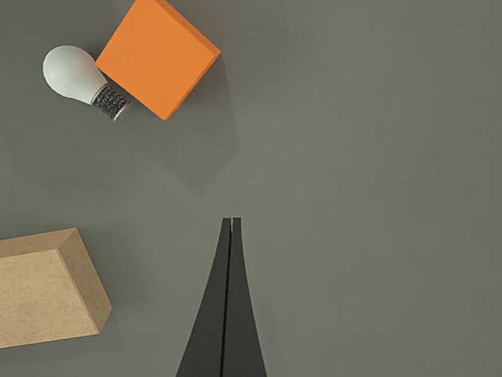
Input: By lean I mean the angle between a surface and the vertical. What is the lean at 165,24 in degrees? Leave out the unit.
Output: 90
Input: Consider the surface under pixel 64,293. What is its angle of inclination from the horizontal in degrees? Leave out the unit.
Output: 0
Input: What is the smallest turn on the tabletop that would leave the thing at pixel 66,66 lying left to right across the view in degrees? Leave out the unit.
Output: 41
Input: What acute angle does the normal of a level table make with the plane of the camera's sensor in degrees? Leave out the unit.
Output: 66
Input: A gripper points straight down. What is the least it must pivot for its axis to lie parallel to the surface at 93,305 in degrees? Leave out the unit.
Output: 0
